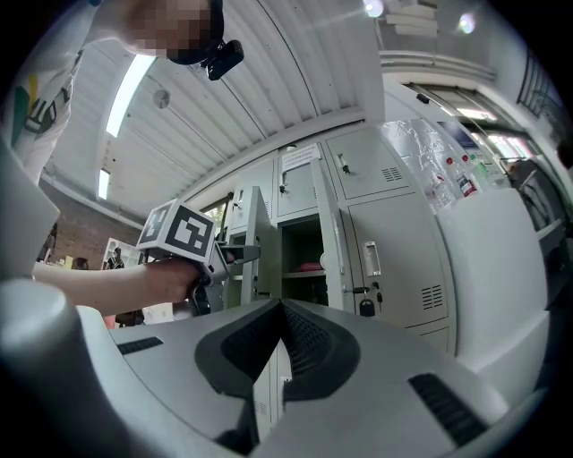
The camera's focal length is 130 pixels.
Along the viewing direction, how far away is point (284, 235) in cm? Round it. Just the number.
60
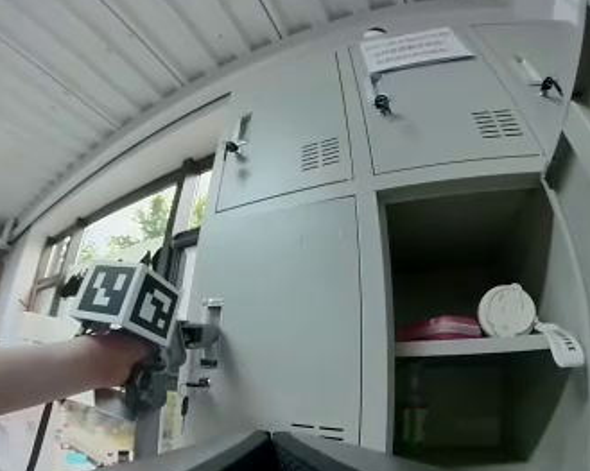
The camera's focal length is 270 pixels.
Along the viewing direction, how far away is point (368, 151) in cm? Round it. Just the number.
44
